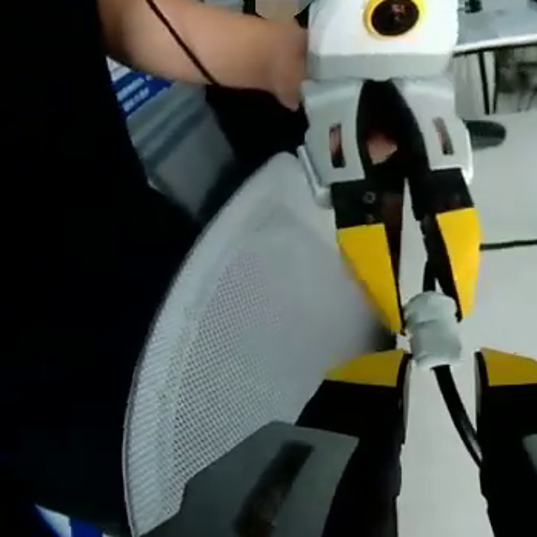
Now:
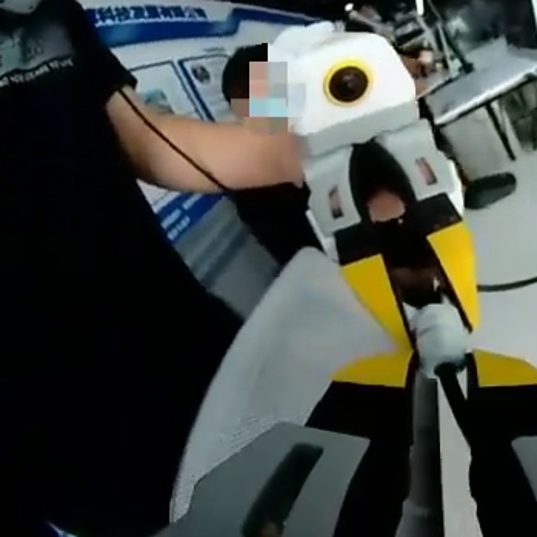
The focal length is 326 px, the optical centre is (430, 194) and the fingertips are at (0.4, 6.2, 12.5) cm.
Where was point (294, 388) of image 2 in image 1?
[251, 306]
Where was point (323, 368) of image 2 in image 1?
[281, 293]
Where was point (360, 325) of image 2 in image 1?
[331, 257]
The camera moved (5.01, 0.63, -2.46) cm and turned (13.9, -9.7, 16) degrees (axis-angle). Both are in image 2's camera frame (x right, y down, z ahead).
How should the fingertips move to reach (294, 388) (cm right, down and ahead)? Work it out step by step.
In image 1: (251, 306)
Lens distortion: too large to triangulate
Depth ~ 24.4 cm
Right of the camera ~ -12.6 cm
Down from the camera ~ 18.0 cm
Offset = (right, down, depth) - fingertips = (-12.6, 18.0, 24.4) - (0.4, 6.2, 12.5) = (-13.0, 11.8, 11.9) cm
Between the fingers? no
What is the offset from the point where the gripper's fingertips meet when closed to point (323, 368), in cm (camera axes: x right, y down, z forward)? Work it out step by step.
In image 1: (281, 293)
Lens distortion: significant, but it mostly cancels in the depth
Without the rotation = (281, 293) rotated by (-13.9, 9.7, -16) degrees = (375, 413)
Parallax in x = 375 - 323 = 52 px
Pixels from centre = 375 - 430 = -55 px
Depth = (focal length * move right - pixels from centre * move ahead) / parallax = (326 * 5.01 - (-55) * (-2.46)) / 52 = (1633.26 - 135.3) / 52 = 1497.96 / 52 = 28.8 cm
Right of the camera ~ -10.9 cm
Down from the camera ~ 17.9 cm
Offset = (right, down, depth) - fingertips = (-10.9, 17.9, 28.8) - (0.4, 6.2, 12.5) = (-11.3, 11.7, 16.3) cm
Between the fingers? no
